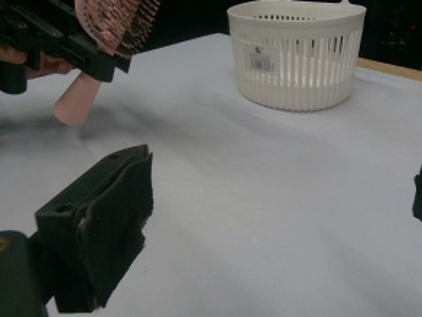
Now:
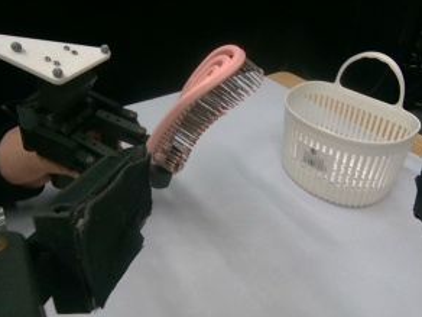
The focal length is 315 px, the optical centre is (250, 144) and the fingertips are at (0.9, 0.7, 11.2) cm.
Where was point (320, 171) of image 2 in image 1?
[268, 73]
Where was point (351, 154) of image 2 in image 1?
[300, 40]
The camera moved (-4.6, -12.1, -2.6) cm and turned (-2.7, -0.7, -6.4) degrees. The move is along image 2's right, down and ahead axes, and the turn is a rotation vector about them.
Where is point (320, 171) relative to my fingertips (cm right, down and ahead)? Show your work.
Same point in image 1: (268, 73)
Lens distortion: small
Without the rotation = (268, 73) rotated by (2.7, 0.7, 6.4) degrees = (281, 60)
Parallax in y = 60 - 171 = -111 px
Pixels from centre = 60 - 144 = -84 px
Depth = (focal length * move down - pixels from centre * move ahead) / parallax = (315 * (-12.1) - (-84) * (-2.6)) / (-111) = (-3811.5 - 218.4) / (-111) = -4029.9 / (-111) = 36.3 cm
Right of the camera = (x - centre x) * depth / focal length = (320 - 250) * 36.3 / 315 = 8.1 cm
Down from the camera = (y - centre y) * depth / focal length = (171 - 144) * 36.3 / 315 = 3.1 cm
Offset = (right, down, depth) - fingertips = (8.1, 3.1, 36.3) - (0.9, 0.7, 11.2) = (7.2, 2.4, 25.1) cm
Would closing now pinch that exact spot? no
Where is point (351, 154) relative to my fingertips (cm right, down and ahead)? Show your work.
Same point in image 1: (300, 40)
Lens distortion: small
Without the rotation = (300, 40) rotated by (2.7, 0.7, 6.4) degrees = (317, 30)
Parallax in y = 30 - 154 = -124 px
Pixels from centre = 30 - 144 = -114 px
Depth = (focal length * move down - pixels from centre * move ahead) / parallax = (315 * (-12.1) - (-114) * (-2.6)) / (-124) = (-3811.5 - 296.4) / (-124) = -4107.9 / (-124) = 33.1 cm
Right of the camera = (x - centre x) * depth / focal length = (351 - 250) * 33.1 / 315 = 10.6 cm
Down from the camera = (y - centre y) * depth / focal length = (154 - 144) * 33.1 / 315 = 1.1 cm
Offset = (right, down, depth) - fingertips = (10.6, 1.1, 33.1) - (0.9, 0.7, 11.2) = (9.7, 0.4, 21.9) cm
Would closing now pinch that exact spot? no
